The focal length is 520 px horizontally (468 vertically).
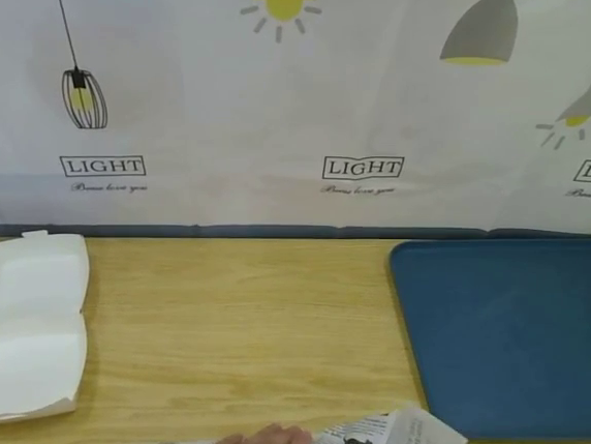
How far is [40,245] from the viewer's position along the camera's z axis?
57.7 cm

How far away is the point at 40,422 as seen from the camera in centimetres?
46.4

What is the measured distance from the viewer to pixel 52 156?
0.55 meters

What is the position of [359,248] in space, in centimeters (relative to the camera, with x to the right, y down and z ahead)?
(7.9, 3.8, 66.1)

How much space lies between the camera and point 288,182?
611 millimetres

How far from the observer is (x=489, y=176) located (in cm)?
62.5

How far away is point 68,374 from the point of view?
1.529 feet

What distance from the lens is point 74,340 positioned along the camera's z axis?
0.49 m

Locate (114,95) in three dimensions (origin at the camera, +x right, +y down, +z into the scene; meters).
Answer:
(-0.179, -0.139, 0.505)

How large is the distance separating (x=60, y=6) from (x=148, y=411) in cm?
41.7

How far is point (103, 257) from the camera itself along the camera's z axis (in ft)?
2.06

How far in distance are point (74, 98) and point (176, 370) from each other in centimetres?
32.0

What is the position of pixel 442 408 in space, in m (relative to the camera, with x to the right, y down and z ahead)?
(0.141, 0.200, 0.505)

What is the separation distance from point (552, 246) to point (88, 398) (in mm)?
578

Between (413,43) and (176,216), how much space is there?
33.9 centimetres

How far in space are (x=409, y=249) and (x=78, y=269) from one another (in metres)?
0.40

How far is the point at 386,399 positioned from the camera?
0.51 metres

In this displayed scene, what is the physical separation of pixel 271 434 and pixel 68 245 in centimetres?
33.4
